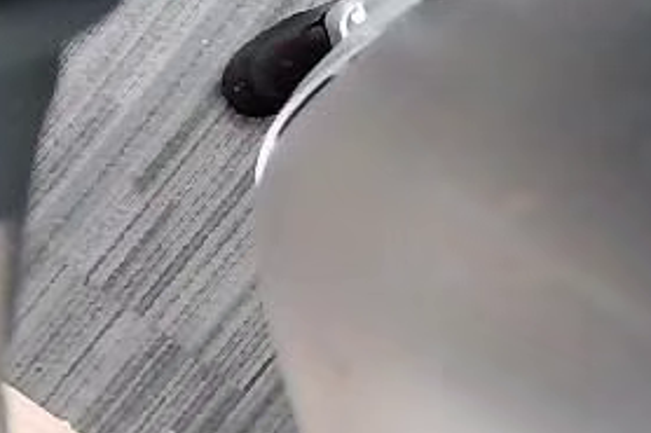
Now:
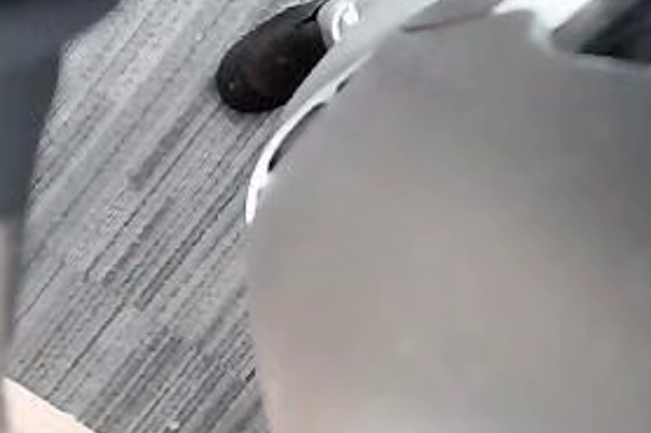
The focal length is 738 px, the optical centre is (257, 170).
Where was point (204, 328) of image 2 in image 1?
[203, 336]
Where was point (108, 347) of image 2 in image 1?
[106, 353]
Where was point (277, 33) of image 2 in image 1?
[283, 38]
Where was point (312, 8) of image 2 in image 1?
[319, 13]
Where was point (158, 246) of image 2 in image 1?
[159, 252]
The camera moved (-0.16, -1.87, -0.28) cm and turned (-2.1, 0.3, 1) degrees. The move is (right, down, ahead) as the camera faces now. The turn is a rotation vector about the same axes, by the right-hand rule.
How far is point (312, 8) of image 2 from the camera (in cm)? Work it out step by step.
Same point in image 1: (319, 13)
Lens distortion: small
Corrected for the turn = (319, 13) rotated by (2.1, -0.3, -1) degrees = (313, -16)
Shift in y = -16 − 8 = -24 px
Pixels from centre = -16 − 170 = -186 px
Depth = (focal length × move down − pixels from centre × move ahead) ÷ shift = (738 × (-1.87) − (-186) × (-0.28)) ÷ (-24) = (-1380.06 − 52.08) ÷ (-24) = -1432.14 ÷ (-24) = 59.7 cm
